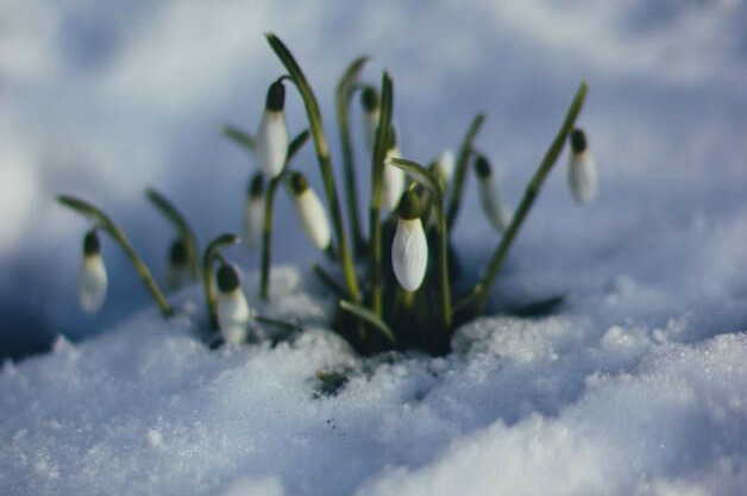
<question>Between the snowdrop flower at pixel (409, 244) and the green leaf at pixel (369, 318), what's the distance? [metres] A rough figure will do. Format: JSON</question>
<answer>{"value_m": 0.03}</answer>
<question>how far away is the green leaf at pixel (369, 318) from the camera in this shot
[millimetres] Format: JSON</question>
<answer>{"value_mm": 334}</answer>
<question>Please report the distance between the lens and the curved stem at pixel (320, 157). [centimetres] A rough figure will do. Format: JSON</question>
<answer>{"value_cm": 33}</answer>
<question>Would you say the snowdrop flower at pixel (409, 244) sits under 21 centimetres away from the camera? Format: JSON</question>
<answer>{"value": false}</answer>
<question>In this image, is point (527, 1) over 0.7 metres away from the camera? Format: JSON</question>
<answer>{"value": false}</answer>
